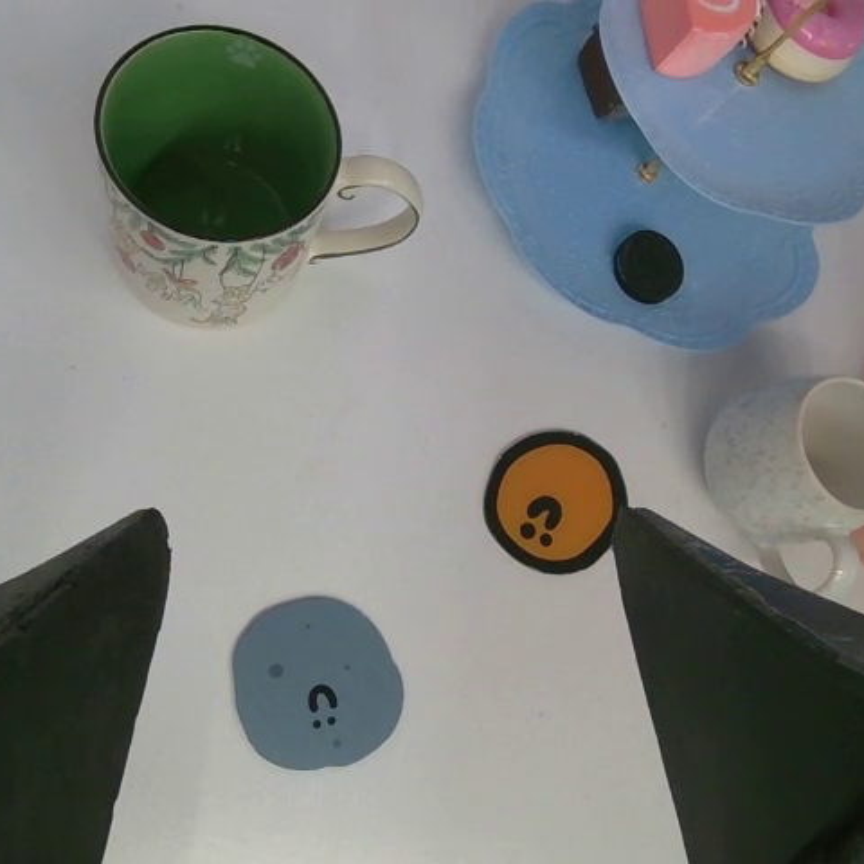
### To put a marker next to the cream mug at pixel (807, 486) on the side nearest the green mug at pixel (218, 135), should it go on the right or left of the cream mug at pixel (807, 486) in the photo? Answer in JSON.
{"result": "left"}

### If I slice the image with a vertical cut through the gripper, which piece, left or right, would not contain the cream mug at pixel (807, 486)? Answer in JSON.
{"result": "left"}

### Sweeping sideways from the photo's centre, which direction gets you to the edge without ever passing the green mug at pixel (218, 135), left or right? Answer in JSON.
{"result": "right"}

